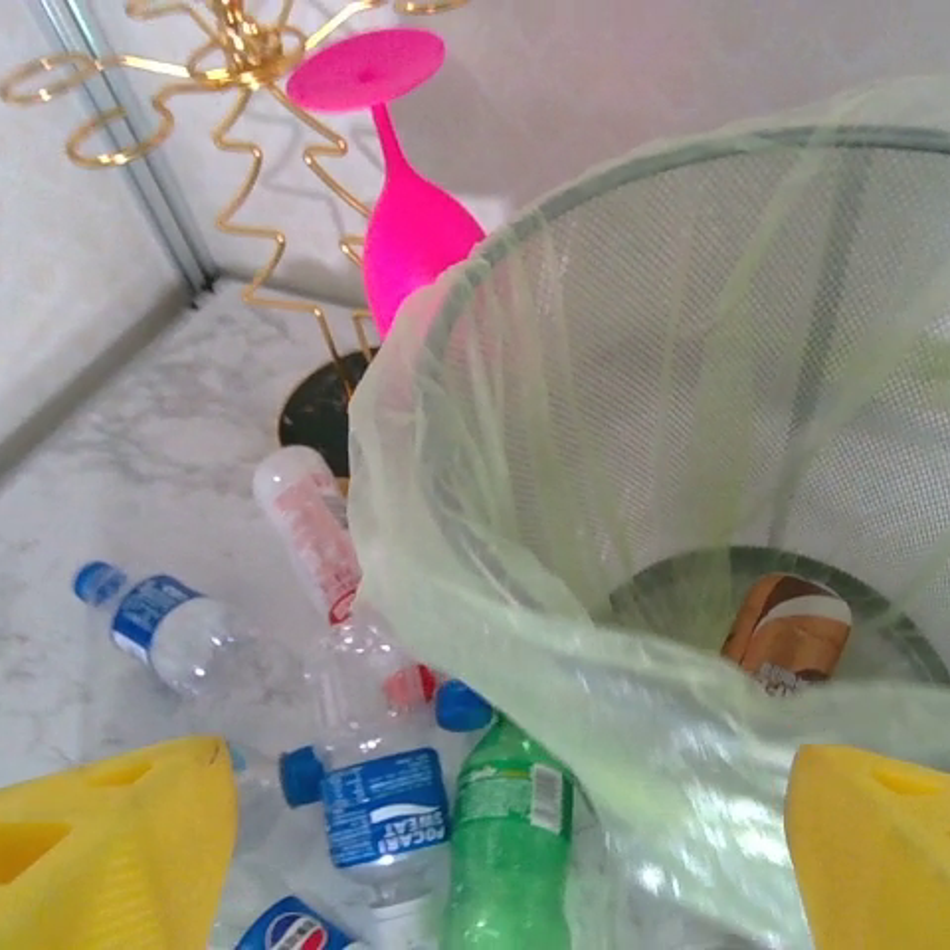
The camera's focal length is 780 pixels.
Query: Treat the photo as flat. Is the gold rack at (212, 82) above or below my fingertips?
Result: The gold rack at (212, 82) appears above the fingertips in the photo.
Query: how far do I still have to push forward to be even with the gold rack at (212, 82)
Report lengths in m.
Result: 0.389m ahead.
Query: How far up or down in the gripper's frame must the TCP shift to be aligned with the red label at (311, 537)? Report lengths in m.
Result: The up/down offset of the red label at (311, 537) from the tool axis, in the gripper frame, is 0.172m down.
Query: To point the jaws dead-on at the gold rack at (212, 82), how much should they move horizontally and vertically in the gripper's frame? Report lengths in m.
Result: Aligning the claw with the gold rack at (212, 82) in the gripper frame takes 0.161m left and 0.094m up.
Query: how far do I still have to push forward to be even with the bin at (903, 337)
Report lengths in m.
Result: 0.277m ahead.
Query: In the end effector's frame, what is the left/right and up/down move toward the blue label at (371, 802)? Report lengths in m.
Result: Aligning the claw with the blue label at (371, 802) in the tool frame takes 0.069m left and 0.229m down.
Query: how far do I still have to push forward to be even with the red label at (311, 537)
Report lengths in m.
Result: 0.374m ahead.
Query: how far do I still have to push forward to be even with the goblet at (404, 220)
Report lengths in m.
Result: 0.351m ahead.
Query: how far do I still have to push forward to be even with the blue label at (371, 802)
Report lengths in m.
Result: 0.209m ahead.
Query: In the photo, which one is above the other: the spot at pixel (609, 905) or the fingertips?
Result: In the photo, the fingertips are above the spot at pixel (609, 905).
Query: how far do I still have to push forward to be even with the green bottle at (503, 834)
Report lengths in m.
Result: 0.197m ahead.
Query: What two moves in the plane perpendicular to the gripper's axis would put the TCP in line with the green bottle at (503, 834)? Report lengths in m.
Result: It's 0.004m left and 0.236m down in the gripper's frame.
